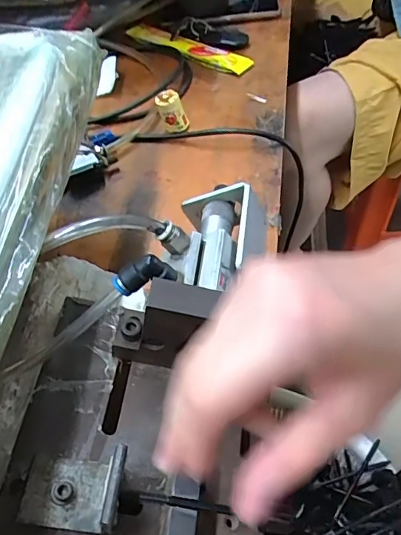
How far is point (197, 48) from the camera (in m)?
0.603
